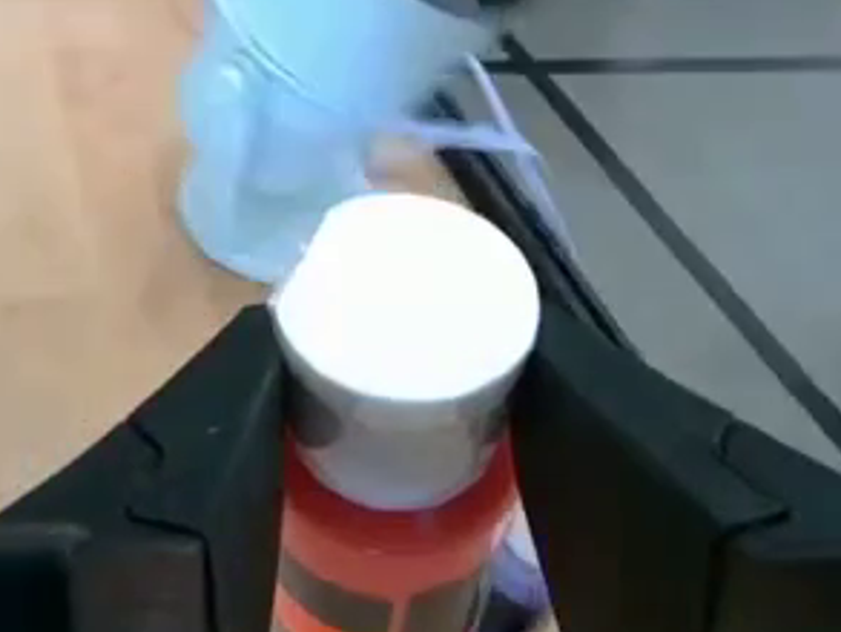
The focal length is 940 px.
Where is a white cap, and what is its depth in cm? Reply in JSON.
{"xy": [406, 297], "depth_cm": 9.7}
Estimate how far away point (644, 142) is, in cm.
206.7
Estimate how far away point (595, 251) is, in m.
1.739
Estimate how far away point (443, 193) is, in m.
0.519
